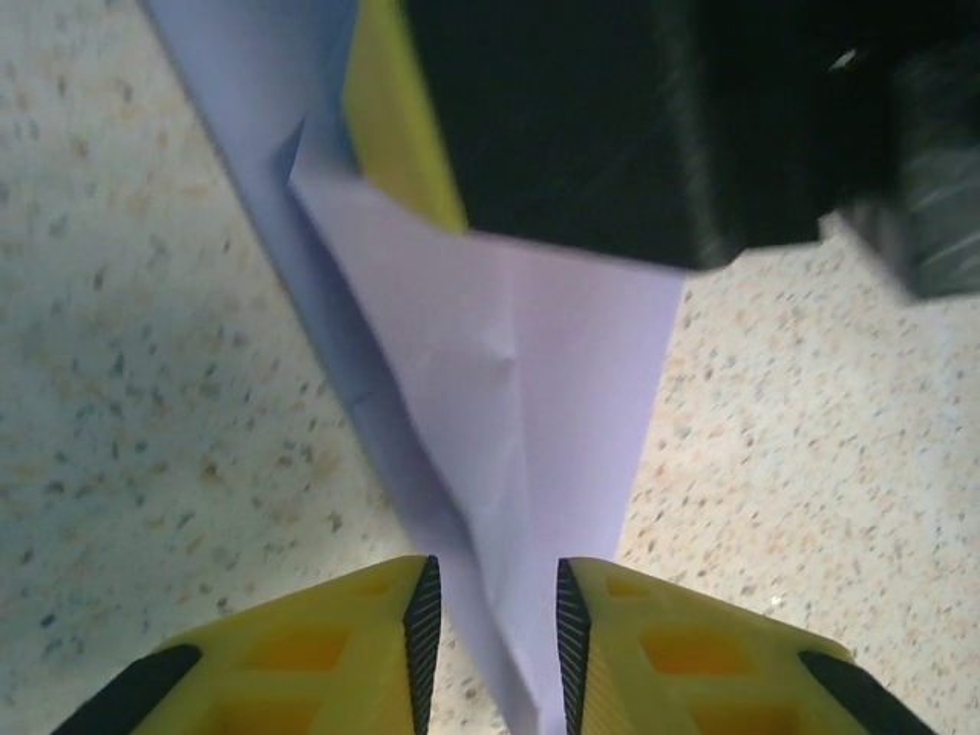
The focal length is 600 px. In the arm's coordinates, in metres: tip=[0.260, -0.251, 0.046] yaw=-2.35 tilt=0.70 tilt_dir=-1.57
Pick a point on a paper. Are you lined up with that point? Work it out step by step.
Paper: pixel (525, 351)
Going straight down, the gripper lands at: (409, 529)
Gap right in the picture: about 0.029 m
Gap up in the picture: about 0.038 m
Picture right, in the arm's axes = (cos(yaw), sin(yaw)) = (cos(-2.35), sin(-2.35)) = (-0.703, -0.711)
Picture up, in the arm's axes = (-sin(yaw), cos(yaw)) = (0.711, -0.703)
Move = gap right * picture right + gap up * picture up = 0.029 * (-0.703, -0.711) + 0.038 * (0.711, -0.703) = (0.007, -0.047) m
New position = tip + move = (0.260, -0.251) + (0.007, -0.047) = (0.267, -0.298) m
Length of the move = sqrt(0.007^2 + (-0.047)^2) = 0.048 m
Lined up (within 0.02 m)? 0.048 >= 0.02, so no
